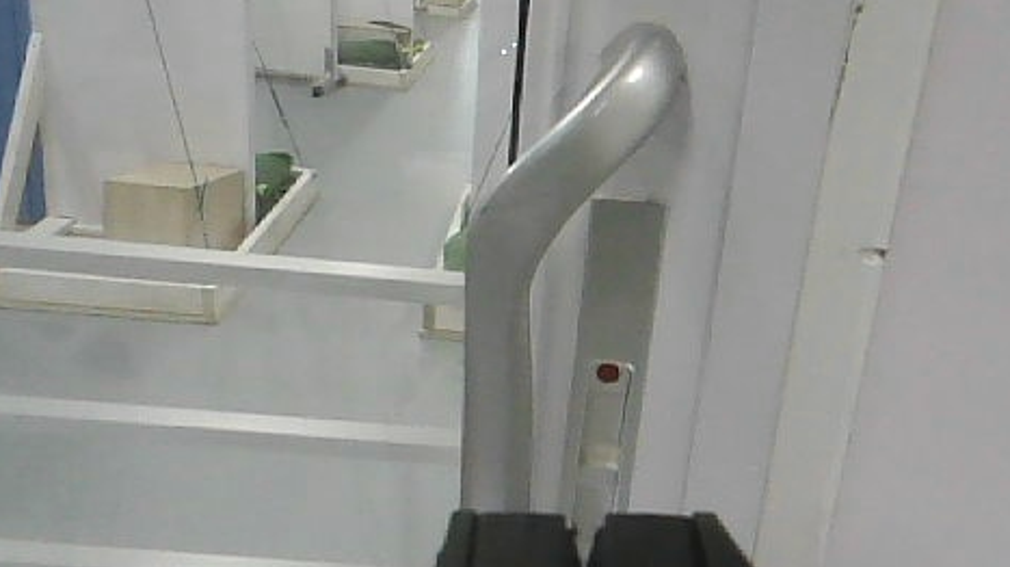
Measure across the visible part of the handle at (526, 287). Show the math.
Actual size ≈ 15.6 cm
Opposite edges: (460, 474), (616, 38)
Size in pixels = √((616 - 460)² + (474 - 38)²) = 463 px
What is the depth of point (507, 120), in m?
0.44
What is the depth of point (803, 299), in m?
0.39
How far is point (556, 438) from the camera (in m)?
0.41
